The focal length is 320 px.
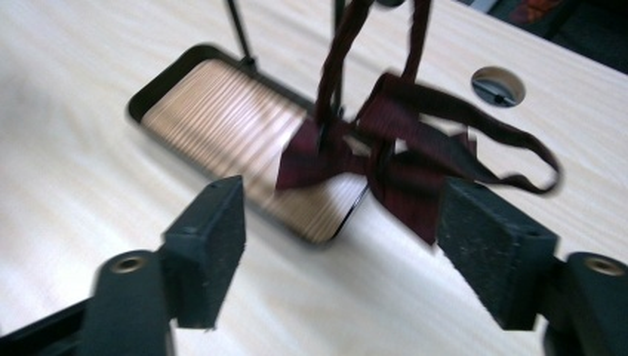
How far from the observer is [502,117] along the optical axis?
0.285 metres

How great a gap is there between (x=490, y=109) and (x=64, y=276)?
37.3 centimetres

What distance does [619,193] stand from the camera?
0.829 feet

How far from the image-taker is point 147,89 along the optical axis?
27.7 cm

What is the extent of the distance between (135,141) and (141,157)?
0.019 m

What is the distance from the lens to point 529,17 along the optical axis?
102.1 centimetres

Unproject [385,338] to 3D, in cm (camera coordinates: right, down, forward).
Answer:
(4.8, 10.7, 21.4)

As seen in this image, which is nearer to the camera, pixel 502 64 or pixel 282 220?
pixel 282 220

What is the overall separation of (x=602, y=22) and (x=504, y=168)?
1.457 m

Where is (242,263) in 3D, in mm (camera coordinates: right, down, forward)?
(-52, 63, 236)

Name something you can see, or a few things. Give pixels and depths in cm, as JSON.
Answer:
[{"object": "tray", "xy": [222, 104], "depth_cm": 28.5}]

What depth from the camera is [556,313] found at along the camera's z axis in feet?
0.210

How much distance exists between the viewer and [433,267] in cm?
23.2

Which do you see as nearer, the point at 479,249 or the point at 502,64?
the point at 479,249

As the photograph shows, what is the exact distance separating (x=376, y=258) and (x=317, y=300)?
0.171ft

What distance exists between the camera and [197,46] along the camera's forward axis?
29.0cm

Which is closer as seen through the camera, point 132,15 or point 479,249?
point 479,249

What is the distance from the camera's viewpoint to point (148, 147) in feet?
0.917
